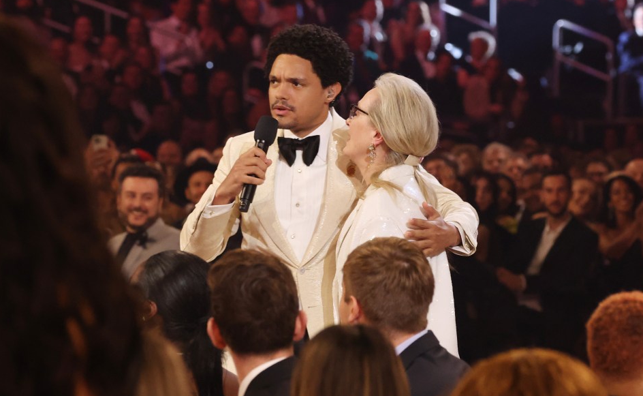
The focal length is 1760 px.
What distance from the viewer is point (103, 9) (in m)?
15.7

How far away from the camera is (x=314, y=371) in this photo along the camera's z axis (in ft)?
8.52

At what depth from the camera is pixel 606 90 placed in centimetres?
1779

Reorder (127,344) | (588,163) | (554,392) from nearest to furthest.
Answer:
(127,344), (554,392), (588,163)

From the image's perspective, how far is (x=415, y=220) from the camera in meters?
5.07

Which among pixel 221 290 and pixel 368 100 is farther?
pixel 368 100

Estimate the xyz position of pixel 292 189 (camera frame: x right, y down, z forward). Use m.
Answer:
(-0.10, -0.03, 5.84)

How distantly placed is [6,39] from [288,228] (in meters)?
4.14

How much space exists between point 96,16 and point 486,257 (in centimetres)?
713

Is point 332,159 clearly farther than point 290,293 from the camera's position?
Yes

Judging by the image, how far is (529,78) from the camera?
1732cm

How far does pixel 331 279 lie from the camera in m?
5.65

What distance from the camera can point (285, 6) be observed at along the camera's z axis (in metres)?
16.4

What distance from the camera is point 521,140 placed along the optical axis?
15344 mm

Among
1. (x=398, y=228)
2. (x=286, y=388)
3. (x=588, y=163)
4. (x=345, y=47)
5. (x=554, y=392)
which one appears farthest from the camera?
(x=588, y=163)

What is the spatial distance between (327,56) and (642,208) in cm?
422

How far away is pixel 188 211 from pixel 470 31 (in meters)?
8.64

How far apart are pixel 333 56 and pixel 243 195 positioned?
99cm

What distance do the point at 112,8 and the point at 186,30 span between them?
69 cm

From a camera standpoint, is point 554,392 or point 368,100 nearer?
point 554,392

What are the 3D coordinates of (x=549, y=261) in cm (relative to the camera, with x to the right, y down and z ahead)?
(119, 33, 924)

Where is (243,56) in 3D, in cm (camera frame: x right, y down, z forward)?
(-69, -126, 1560)

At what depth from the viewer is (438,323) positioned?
17.1 ft
